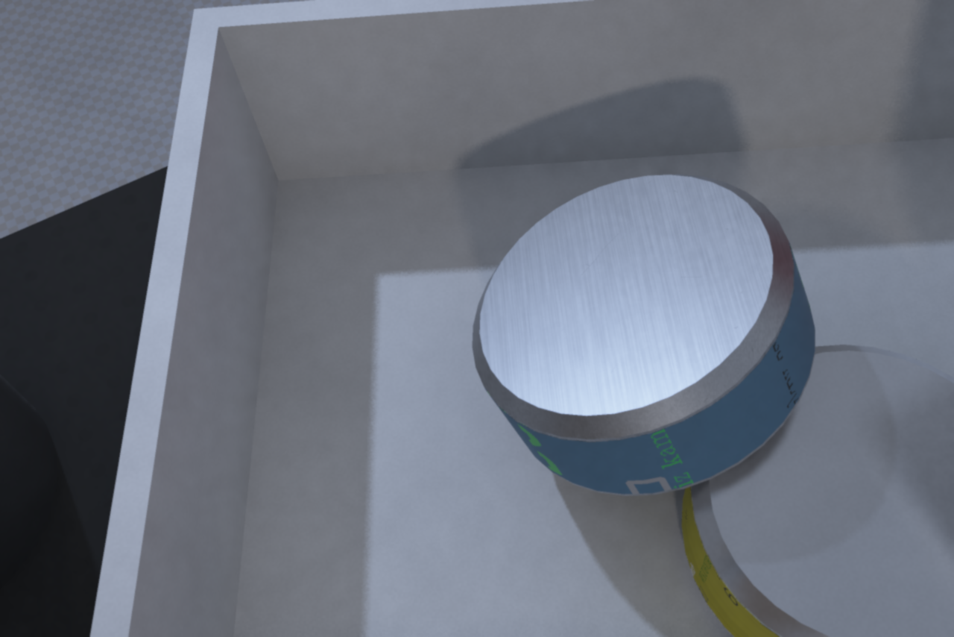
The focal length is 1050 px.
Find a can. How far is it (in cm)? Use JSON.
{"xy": [647, 334], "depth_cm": 25.2}
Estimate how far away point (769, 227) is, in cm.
25.8
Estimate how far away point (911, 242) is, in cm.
33.3
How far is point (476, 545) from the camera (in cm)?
29.5
